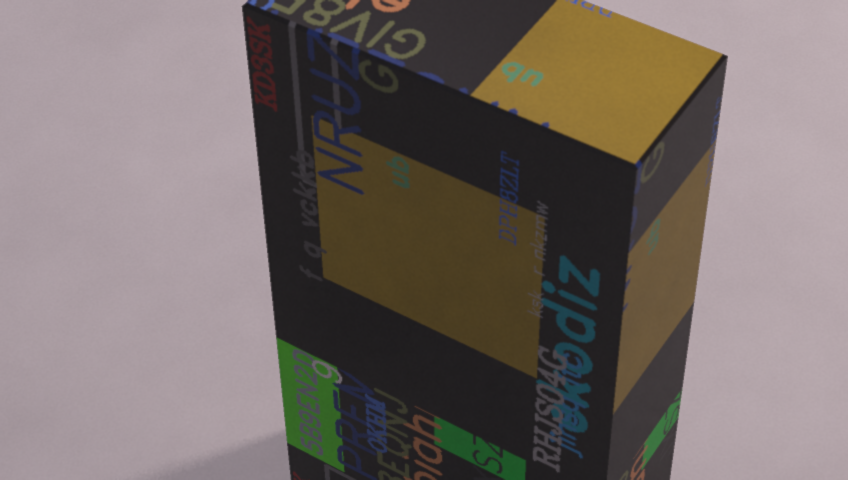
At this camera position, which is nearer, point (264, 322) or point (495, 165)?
point (495, 165)

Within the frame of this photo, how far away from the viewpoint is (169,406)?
53.2 centimetres

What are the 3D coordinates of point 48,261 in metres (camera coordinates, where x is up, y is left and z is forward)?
(-0.006, 0.112, 0.570)

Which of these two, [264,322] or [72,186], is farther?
[72,186]

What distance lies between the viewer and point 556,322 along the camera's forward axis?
0.397m

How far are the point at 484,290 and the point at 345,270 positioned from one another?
3.9cm

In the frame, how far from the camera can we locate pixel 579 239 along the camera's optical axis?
376mm

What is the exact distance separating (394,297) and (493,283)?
3.2cm

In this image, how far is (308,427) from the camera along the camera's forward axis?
48.2 cm

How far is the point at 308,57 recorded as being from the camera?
0.387 m

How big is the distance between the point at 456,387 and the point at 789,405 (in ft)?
0.442

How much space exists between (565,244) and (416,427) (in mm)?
91

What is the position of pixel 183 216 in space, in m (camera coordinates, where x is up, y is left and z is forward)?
(0.007, 0.073, 0.582)

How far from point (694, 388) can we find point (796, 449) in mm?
33

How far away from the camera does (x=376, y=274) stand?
1.386 ft

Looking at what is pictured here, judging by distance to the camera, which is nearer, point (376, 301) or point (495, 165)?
point (495, 165)

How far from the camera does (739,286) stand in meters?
0.560

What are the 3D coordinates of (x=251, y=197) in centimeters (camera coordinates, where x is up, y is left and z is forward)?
(1.3, 5.3, 58.8)

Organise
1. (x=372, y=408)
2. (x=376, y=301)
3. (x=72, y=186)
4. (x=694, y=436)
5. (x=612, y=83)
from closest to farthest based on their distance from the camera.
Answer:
(x=612, y=83) → (x=376, y=301) → (x=372, y=408) → (x=694, y=436) → (x=72, y=186)

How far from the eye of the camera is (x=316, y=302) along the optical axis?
443 mm

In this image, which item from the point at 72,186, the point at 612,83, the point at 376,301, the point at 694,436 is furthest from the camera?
the point at 72,186

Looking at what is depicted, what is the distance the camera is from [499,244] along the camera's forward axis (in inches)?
15.40

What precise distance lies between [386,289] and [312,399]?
59 millimetres
